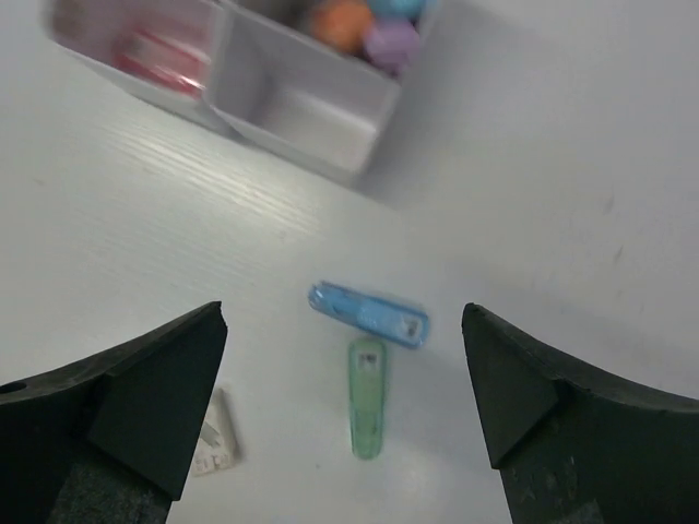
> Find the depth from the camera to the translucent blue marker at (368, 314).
0.294m
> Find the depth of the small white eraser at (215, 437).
0.293m
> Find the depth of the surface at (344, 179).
0.276m
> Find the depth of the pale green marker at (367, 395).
0.296m
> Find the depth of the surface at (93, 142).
0.299m
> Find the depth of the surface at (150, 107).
0.299m
